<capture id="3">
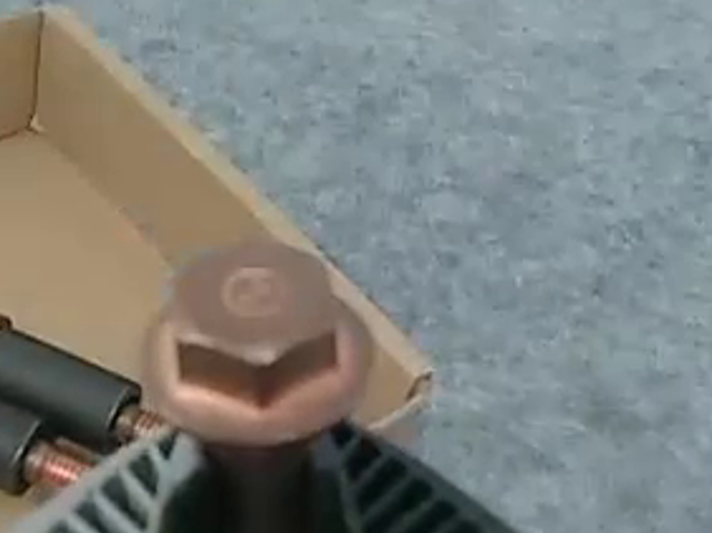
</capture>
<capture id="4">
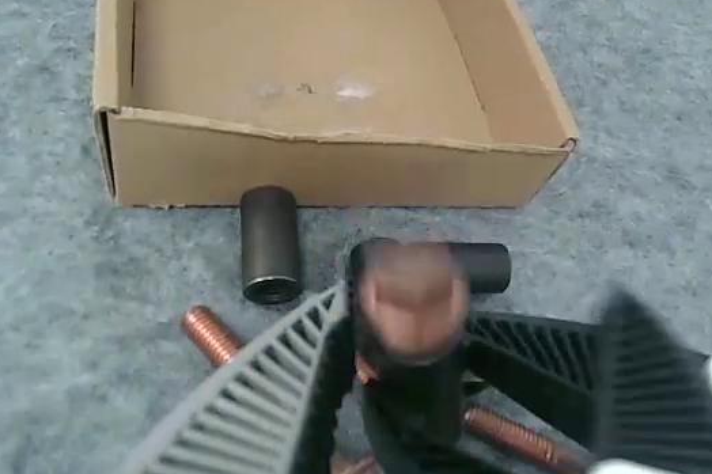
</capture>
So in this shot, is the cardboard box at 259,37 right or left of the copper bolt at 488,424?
left

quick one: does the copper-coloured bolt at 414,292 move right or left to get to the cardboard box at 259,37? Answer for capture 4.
left

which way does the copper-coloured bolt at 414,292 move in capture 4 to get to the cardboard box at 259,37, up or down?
up

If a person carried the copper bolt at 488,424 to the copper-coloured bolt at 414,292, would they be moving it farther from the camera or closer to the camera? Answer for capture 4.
closer

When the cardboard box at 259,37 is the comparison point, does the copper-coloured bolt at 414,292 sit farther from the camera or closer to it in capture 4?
closer

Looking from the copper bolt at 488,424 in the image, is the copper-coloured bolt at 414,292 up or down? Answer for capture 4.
up

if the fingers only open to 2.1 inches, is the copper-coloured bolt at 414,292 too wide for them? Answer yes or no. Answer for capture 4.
no

